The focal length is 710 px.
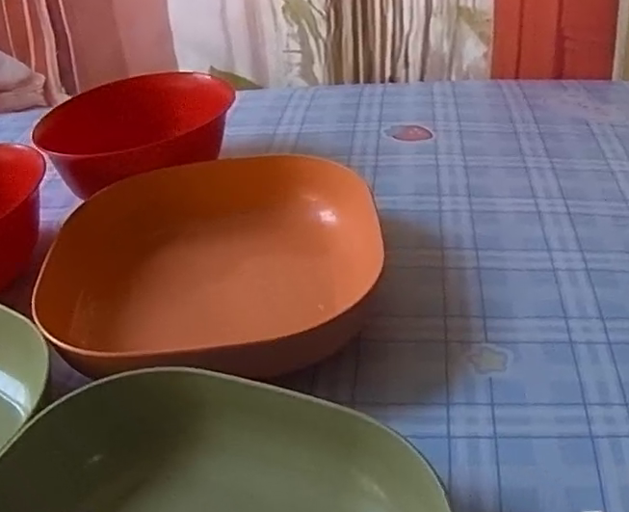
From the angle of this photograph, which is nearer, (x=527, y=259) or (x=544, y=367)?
(x=544, y=367)

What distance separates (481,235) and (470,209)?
0.085 ft

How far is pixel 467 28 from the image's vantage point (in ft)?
1.914

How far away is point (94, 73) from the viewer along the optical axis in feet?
2.248

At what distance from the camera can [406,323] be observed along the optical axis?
30.2 centimetres

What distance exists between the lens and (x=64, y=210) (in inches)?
16.24

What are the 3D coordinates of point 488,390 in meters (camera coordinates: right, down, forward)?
(0.066, 0.050, 0.265)

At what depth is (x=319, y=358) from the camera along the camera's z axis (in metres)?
0.268

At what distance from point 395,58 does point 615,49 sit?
0.191 meters

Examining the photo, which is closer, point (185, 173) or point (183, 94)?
point (185, 173)

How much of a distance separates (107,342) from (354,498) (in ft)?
0.444

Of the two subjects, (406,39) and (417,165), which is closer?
(417,165)

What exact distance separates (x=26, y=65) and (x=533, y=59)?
1.598 feet

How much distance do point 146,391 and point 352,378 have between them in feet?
0.266

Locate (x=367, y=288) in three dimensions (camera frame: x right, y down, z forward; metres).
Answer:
(0.020, 0.012, 0.268)

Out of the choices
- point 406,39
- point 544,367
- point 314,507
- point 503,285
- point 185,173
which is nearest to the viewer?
point 314,507

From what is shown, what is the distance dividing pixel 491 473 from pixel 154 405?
11.7 centimetres

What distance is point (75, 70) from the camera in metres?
0.685

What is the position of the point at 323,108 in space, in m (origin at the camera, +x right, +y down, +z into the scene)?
(0.006, -0.104, 0.503)

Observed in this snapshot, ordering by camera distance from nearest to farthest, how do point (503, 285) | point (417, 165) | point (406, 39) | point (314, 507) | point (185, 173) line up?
point (314, 507) < point (503, 285) < point (185, 173) < point (417, 165) < point (406, 39)

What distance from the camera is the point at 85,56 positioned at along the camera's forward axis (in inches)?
26.52

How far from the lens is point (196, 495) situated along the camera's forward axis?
0.228 metres

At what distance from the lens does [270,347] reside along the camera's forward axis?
250 millimetres
